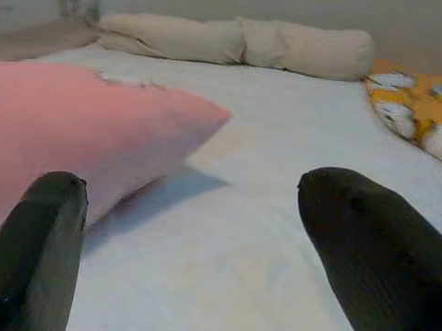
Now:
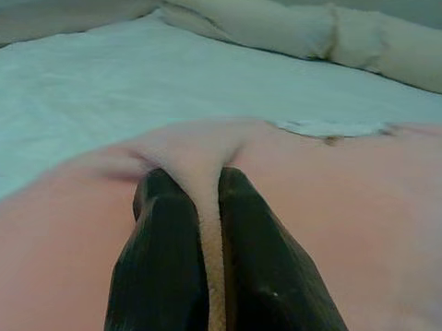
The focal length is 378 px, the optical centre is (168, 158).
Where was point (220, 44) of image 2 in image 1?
[150, 59]
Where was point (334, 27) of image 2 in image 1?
[243, 36]
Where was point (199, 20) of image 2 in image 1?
[133, 42]
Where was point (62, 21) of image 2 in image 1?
[10, 52]
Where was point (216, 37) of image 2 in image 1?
[148, 54]
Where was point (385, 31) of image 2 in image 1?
[283, 35]
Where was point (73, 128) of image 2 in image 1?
hidden
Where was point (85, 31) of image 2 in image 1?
[31, 59]
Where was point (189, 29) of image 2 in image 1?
[125, 51]
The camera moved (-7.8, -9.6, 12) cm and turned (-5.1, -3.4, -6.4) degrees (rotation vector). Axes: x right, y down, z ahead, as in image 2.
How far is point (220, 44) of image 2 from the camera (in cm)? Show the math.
Same point in image 1: (150, 59)
Lens distortion: small
Corrected for the turn = (150, 59) rotated by (5.1, 3.4, 6.4) degrees = (186, 22)
Disparity in x = 186 - 220 = -34 px
Pixels from centre = 186 - 168 = 18 px
Depth = (focal length * move right - pixels from centre * move ahead) / disparity = (378 * (-7.8) - 18 * 12) / (-34) = (-2948.4 - 216) / (-34) = -3164.4 / (-34) = 93.1 cm
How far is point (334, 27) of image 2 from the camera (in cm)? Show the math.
Same point in image 1: (243, 36)
Lens distortion: small
Corrected for the turn = (243, 36) rotated by (5.1, 3.4, 6.4) degrees = (285, 7)
Disparity in x = 285 - 334 = -49 px
Pixels from centre = 285 - 168 = 117 px
Depth = (focal length * move right - pixels from centre * move ahead) / disparity = (378 * (-7.8) - 117 * 12) / (-49) = (-2948.4 - 1404) / (-49) = -4352.4 / (-49) = 88.8 cm
